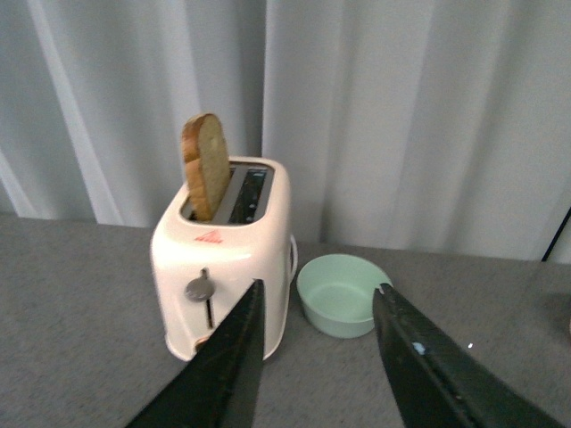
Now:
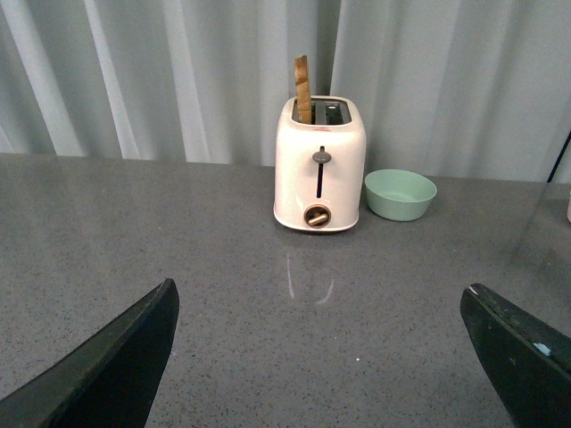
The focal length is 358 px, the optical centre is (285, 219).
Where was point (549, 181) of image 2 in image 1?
[545, 259]
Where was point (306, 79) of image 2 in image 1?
[198, 155]
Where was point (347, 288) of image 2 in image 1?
out of view
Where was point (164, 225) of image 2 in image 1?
[18, 340]
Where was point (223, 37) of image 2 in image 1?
[121, 76]
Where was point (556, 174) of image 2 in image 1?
[554, 250]
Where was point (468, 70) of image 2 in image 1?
[442, 127]
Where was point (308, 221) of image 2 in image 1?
hidden
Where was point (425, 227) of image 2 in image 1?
[375, 349]
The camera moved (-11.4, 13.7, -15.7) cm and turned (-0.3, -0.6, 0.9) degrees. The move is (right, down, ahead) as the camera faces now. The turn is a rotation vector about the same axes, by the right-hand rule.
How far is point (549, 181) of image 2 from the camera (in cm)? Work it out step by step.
Match in image 1: (545, 259)
Lens distortion: small
Corrected for the turn = (545, 259) rotated by (0.3, 0.6, -0.9) degrees = (551, 253)
Parallax in y = 253 - 181 = 72 px
Pixels from centre = 253 - 219 = 34 px
Depth = (focal length * move down - pixels from centre * move ahead) / parallax = (358 * 13.7 - 34 * (-15.7)) / 72 = (4904.6 - (-533.8)) / 72 = 5438.4 / 72 = 75.5 cm
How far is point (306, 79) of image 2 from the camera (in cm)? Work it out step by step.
Match in image 1: (198, 155)
Lens distortion: small
Corrected for the turn = (198, 155) rotated by (0.3, 0.6, -0.9) degrees = (201, 155)
Parallax in x = 201 - 306 = -105 px
Pixels from centre = 201 - 285 = -84 px
Depth = (focal length * move right - pixels from centre * move ahead) / parallax = (358 * (-11.4) - (-84) * (-15.7)) / (-105) = (-4081.2 - 1318.8) / (-105) = -5400 / (-105) = 51.4 cm
